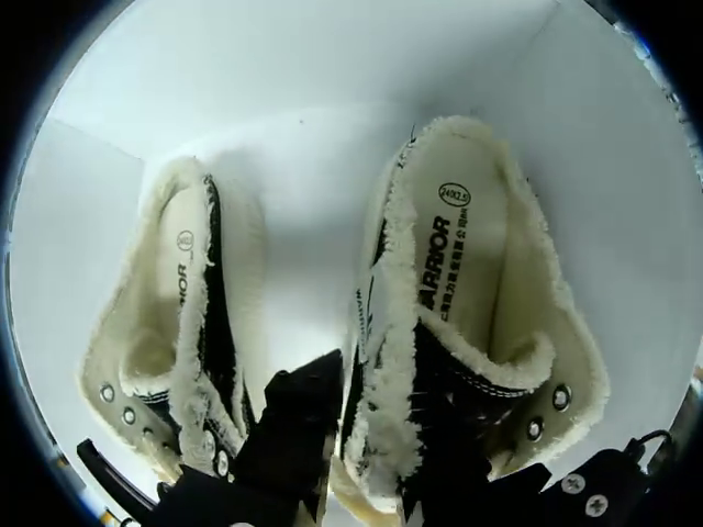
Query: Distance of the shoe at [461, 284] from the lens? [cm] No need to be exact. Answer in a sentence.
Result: Measured from the camera, the shoe at [461, 284] is 11 cm away.
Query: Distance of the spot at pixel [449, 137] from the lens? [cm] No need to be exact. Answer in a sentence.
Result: Measured from the camera, the spot at pixel [449, 137] is 10 cm away.
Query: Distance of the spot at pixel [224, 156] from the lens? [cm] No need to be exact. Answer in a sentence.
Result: Measured from the camera, the spot at pixel [224, 156] is 13 cm away.
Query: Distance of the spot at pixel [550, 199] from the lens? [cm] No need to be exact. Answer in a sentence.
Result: Measured from the camera, the spot at pixel [550, 199] is 14 cm away.
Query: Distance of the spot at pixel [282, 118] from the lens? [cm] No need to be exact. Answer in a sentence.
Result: Measured from the camera, the spot at pixel [282, 118] is 13 cm away.
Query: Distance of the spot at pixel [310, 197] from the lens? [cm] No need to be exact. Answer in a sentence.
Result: Measured from the camera, the spot at pixel [310, 197] is 13 cm away.
